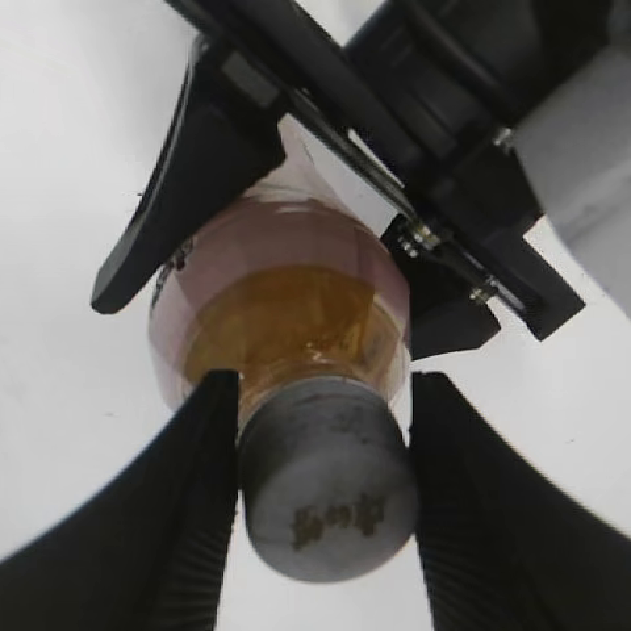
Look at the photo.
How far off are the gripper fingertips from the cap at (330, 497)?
Approximately 2.8 cm.
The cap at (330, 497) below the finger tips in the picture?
Yes.
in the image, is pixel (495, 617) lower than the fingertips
Yes.
